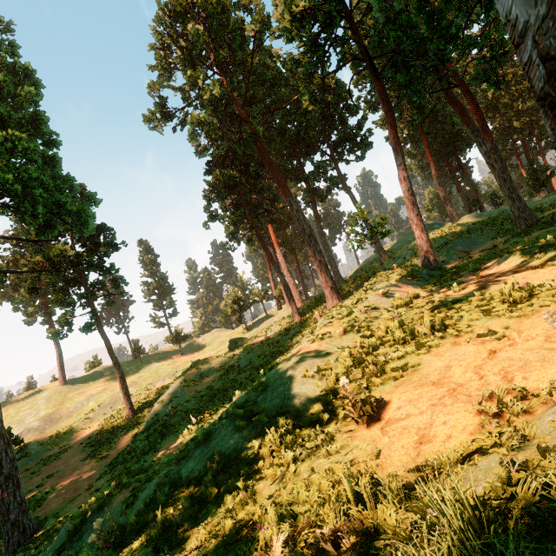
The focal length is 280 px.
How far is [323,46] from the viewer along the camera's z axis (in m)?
20.9

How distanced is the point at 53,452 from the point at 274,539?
31.3 meters

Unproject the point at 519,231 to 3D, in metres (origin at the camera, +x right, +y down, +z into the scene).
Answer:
(18.28, -3.51, 21.00)

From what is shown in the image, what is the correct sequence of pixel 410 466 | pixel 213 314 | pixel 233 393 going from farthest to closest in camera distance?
pixel 213 314
pixel 233 393
pixel 410 466

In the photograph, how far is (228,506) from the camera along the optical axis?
4.21 m

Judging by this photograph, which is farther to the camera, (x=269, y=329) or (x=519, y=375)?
(x=269, y=329)

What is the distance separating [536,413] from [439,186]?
4451 cm

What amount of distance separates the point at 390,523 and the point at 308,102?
77.4 ft

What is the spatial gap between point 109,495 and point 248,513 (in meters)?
8.53

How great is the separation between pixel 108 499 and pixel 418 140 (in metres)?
60.9

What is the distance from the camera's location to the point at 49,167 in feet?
57.2

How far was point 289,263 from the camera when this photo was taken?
2840 inches

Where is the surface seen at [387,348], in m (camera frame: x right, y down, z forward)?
(2.71, 1.76, 6.91)

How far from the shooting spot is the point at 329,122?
34.4 meters

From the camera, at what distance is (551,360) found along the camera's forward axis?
3809 millimetres

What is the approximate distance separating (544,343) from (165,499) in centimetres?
779

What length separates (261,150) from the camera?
25.2 metres

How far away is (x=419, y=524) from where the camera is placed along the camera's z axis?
6.13 ft

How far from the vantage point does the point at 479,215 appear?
33750mm

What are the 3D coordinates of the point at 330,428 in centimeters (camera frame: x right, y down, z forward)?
(90, 257, 474)

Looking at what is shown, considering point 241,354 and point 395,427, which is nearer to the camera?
point 395,427

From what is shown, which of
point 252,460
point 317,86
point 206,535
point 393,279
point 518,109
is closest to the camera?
point 206,535

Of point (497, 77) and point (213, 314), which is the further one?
point (213, 314)
